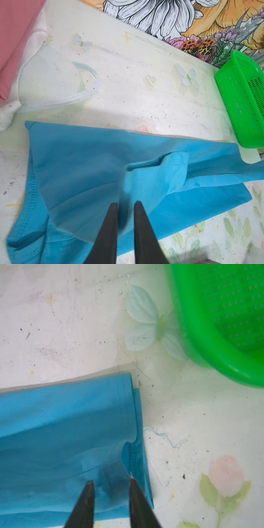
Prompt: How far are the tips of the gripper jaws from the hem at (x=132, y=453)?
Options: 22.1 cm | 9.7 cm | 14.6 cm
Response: 9.7 cm

